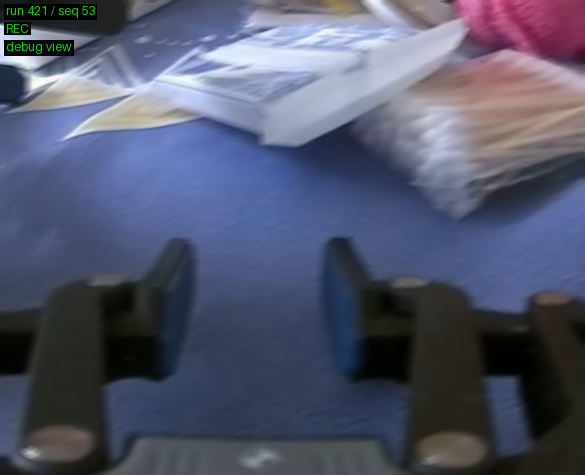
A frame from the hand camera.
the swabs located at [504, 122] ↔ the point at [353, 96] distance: 4.6cm
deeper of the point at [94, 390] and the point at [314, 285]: The point at [314, 285]
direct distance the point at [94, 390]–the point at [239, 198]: 14.4cm
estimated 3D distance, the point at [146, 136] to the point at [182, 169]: 3.1cm
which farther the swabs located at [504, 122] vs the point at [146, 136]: The point at [146, 136]
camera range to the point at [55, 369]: 7.4cm
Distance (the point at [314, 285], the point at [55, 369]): 10.9cm
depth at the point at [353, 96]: 19.2cm
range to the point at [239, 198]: 21.1cm
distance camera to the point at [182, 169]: 22.7cm
